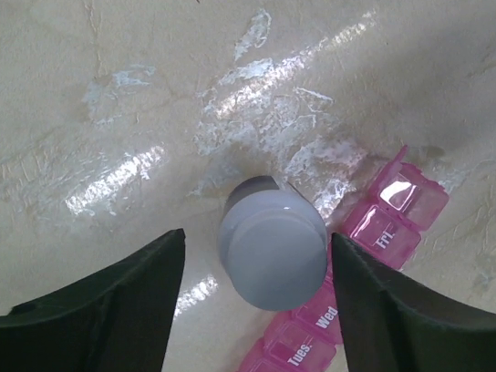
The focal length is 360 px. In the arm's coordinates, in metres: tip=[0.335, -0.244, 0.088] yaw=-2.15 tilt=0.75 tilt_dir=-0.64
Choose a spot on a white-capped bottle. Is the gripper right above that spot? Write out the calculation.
White-capped bottle: pixel (273, 251)
Spot straight below the gripper: (256, 239)
Gap right in the picture ≈ 0.006 m
Gap up in the picture ≈ -0.001 m
Picture right, in the arm's axes = (cos(yaw), sin(yaw)) = (cos(-2.15), sin(-2.15)) = (-0.547, -0.837)
Picture up, in the arm's axes = (-sin(yaw), cos(yaw)) = (0.837, -0.547)
Move = gap right × picture right + gap up × picture up = 0.006 × (-0.547, -0.837) + (-0.001) × (0.837, -0.547) = (-0.004, -0.004) m
Goal = tip + move = (0.335, -0.244) + (-0.004, -0.004) = (0.331, -0.248) m
Distance to move = √((-0.004)² + (-0.004)²) = 0.006 m
Lined up (within 0.02 m)? 0.006 < 0.02, so yes
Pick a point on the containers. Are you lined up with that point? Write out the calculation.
Containers: pixel (385, 232)
Spot straight below the gripper: (256, 239)
Gap right in the picture ≈ 0.076 m
Gap up in the picture ≈ -0.010 m
Picture right, in the arm's axes = (cos(yaw), sin(yaw)) = (cos(-2.15), sin(-2.15)) = (-0.547, -0.837)
Picture up, in the arm's axes = (-sin(yaw), cos(yaw)) = (0.837, -0.547)
Move = gap right × picture right + gap up × picture up = 0.076 × (-0.547, -0.837) + (-0.010) × (0.837, -0.547) = (-0.050, -0.058) m
Goal = tip + move = (0.335, -0.244) + (-0.050, -0.058) = (0.285, -0.302) m
Distance to move = √((-0.050)² + (-0.058)²) = 0.077 m
Lined up (within 0.02 m)? 0.077 ≥ 0.02, so no
